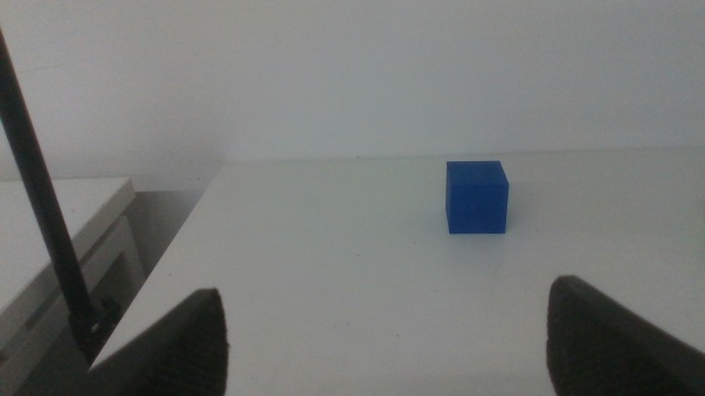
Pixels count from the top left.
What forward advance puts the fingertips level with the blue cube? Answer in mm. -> It's 340 millimetres.
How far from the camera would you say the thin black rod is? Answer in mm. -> 398 millimetres or so.
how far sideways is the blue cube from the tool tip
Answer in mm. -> It comes to 88 millimetres right.
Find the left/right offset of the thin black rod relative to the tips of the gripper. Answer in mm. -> For the thin black rod: 273 millimetres left.
